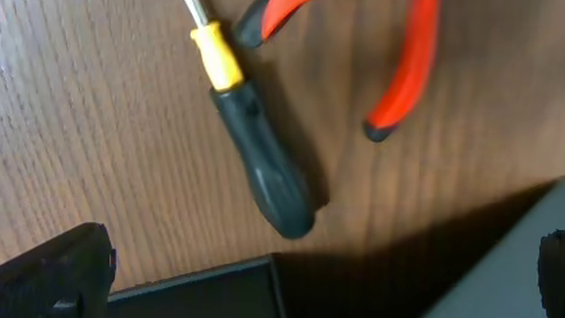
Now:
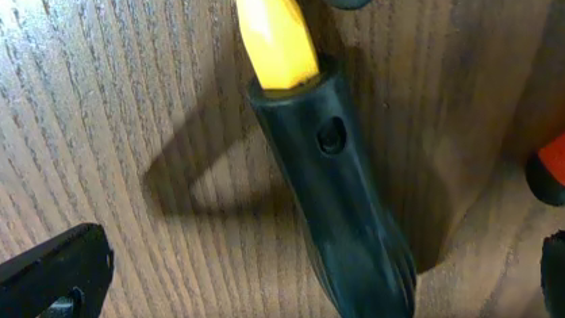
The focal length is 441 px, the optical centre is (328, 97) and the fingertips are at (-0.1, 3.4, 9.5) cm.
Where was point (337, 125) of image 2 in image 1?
[254, 104]
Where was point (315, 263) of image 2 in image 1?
[254, 192]
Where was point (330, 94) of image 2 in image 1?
[249, 88]
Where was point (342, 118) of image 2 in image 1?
[256, 100]
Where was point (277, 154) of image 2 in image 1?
[224, 123]
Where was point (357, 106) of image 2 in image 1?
[266, 100]
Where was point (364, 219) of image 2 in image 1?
[275, 156]
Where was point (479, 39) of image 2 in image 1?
[320, 59]
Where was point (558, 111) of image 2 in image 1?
[372, 93]
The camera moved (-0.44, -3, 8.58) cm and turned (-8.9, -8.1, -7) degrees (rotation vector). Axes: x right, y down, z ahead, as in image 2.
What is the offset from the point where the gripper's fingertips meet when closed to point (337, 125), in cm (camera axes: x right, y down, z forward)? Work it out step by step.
In image 1: (254, 104)
Lens distortion: small
With the camera's turn undone = (254, 104) rotated by (8.9, 8.1, 7) degrees = (320, 30)
Disparity in y = 30 − 125 = -95 px
Pixels from centre = 30 − 97 = -67 px
Depth = (focal length × move down − pixels from centre × move ahead) / disparity = (441 × (-3) − (-67) × 8.58) / (-95) = (-1323 − (-574.86)) / (-95) = -748.14 / (-95) = 7.9 cm
Right of the camera = (x − centre x) × depth / focal length = (337 − 328) × 7.9 / 441 = 0.2 cm
Down from the camera = (y − centre y) × depth / focal length = (125 − 97) × 7.9 / 441 = 0.5 cm
Offset = (right, down, depth) − fingertips = (0.2, 0.5, 7.9) − (-0.1, 3.4, 9.5) = (0.3, -2.9, -1.6) cm
Is that point where the fingertips would close? no
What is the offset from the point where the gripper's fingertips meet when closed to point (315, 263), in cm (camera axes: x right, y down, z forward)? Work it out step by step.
In image 1: (254, 192)
Lens distortion: small
With the camera's turn undone = (254, 192) rotated by (8.9, 8.1, 7) degrees = (311, 116)
Disparity in y = 116 − 263 = -147 px
Pixels from centre = 116 − 97 = 19 px
Depth = (focal length × move down − pixels from centre × move ahead) / disparity = (441 × (-3) − 19 × 8.58) / (-147) = (-1323 − 163.02) / (-147) = -1486.02 / (-147) = 10.1 cm
Right of the camera = (x − centre x) × depth / focal length = (315 − 328) × 10.1 / 441 = -0.3 cm
Down from the camera = (y − centre y) × depth / focal length = (263 − 97) × 10.1 / 441 = 3.8 cm
Offset = (right, down, depth) − fingertips = (-0.3, 3.8, 10.1) − (-0.1, 3.4, 9.5) = (-0.2, 0.4, 0.6) cm
Is that point where the fingertips would close? yes
